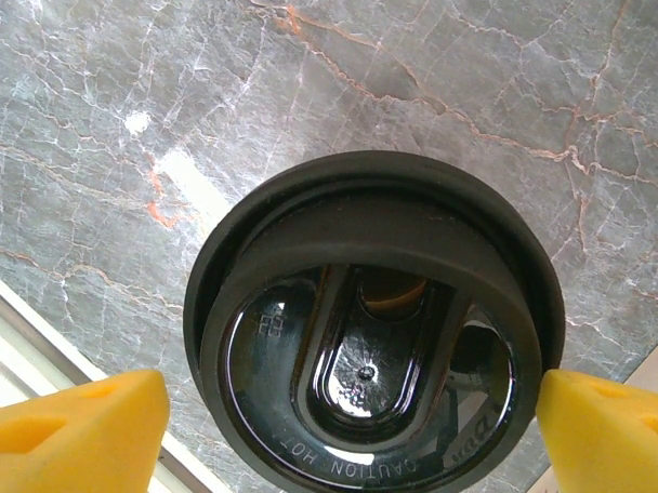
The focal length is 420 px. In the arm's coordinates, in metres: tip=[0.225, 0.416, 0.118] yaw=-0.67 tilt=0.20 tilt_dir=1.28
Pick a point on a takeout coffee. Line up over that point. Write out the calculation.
Takeout coffee: at (373, 331)
Going straight down, the gripper lands at: (352, 388)
Error right in the picture: about 0.004 m
Error up in the picture: about 0.017 m
Picture right, in the arm's axes = (cos(yaw), sin(yaw)) = (cos(-0.67), sin(-0.67)) = (0.784, -0.621)
Picture up, in the arm's axes = (-sin(yaw), cos(yaw)) = (0.621, 0.784)
Move = error right * picture right + error up * picture up = 0.004 * (0.784, -0.621) + 0.017 * (0.621, 0.784) = (0.014, 0.011) m
Target = tip + move = (0.225, 0.416) + (0.014, 0.011) = (0.239, 0.427) m
Length of the move = sqrt(0.014^2 + 0.011^2) = 0.018 m
Lined up already (within 0.02 m)? 0.018 < 0.02, so yes
